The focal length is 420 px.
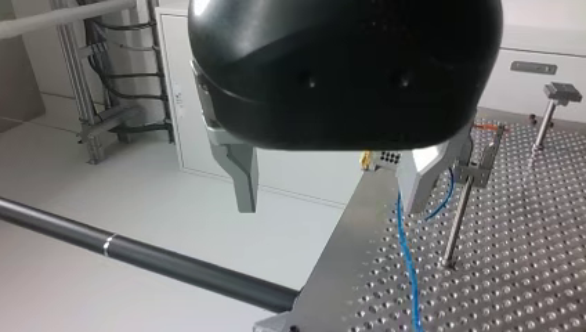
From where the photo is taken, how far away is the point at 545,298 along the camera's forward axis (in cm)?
42.5

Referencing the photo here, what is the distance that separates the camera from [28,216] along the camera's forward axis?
56.4 centimetres

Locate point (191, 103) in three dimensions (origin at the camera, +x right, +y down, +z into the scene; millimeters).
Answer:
(-434, -298, 1737)

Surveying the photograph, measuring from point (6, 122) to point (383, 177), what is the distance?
2.396 metres

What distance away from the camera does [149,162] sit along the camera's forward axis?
1.998 metres

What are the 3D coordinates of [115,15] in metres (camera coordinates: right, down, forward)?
(-0.811, -0.713, 1.889)

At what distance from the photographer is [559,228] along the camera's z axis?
20.64 inches

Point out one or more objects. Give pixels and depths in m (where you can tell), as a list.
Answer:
- dark bar (159,256): 0.503 m
- blue cable (407,263)

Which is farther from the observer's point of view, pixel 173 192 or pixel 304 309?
pixel 173 192

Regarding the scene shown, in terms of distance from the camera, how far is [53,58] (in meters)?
2.232

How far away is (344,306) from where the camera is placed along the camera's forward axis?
40.9cm

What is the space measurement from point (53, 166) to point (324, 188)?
127.3cm

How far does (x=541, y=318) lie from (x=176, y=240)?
1310mm

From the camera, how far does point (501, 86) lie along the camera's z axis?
49.50 inches

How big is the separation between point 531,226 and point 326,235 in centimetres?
106.9

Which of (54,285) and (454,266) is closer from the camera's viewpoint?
(454,266)

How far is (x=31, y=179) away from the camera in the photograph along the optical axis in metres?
1.863

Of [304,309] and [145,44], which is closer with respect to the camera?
[304,309]
